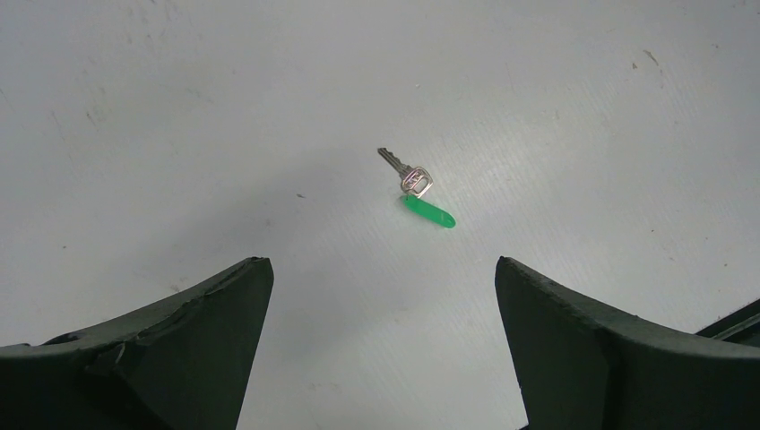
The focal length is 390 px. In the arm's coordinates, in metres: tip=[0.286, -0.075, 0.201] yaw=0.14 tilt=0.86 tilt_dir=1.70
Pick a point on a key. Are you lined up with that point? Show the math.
Key: pixel (415, 176)
Spot straight below the gripper: (380, 236)
Error right in the picture ≈ 0.029 m
Error up in the picture ≈ 0.050 m
Picture right, in the arm's axes = (cos(yaw), sin(yaw)) = (cos(0.14), sin(0.14)) = (0.990, 0.140)
Picture up, in the arm's axes = (-sin(yaw), cos(yaw)) = (-0.140, 0.990)
Move = error right · picture right + error up · picture up = 0.029 · (0.990, 0.140) + 0.050 · (-0.140, 0.990) = (0.022, 0.054) m
New position = tip + move = (0.286, -0.075) + (0.022, 0.054) = (0.308, -0.021) m
Length of the move = √(0.022² + 0.054²) = 0.058 m
Lined up (within 0.02 m)? 0.058 ≥ 0.02, so no
